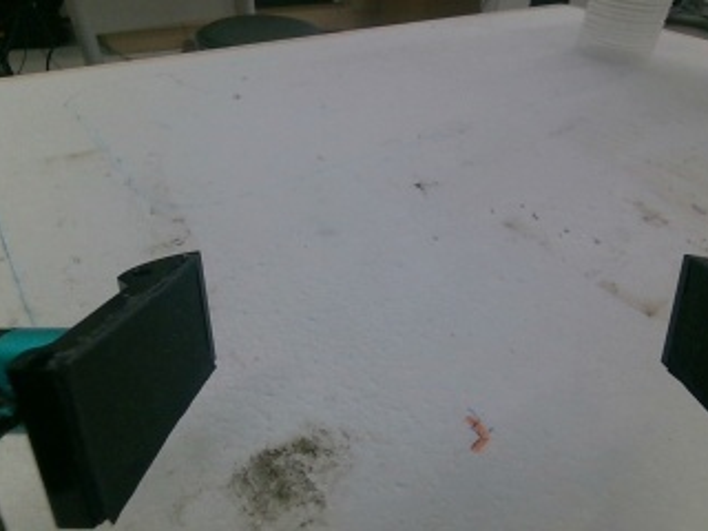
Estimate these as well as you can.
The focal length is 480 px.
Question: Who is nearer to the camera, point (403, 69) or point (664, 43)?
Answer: Point (403, 69)

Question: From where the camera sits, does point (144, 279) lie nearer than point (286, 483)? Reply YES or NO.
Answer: YES

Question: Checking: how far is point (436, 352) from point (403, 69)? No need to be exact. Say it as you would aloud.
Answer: Twenty-nine centimetres

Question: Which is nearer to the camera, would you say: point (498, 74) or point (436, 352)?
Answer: Point (436, 352)

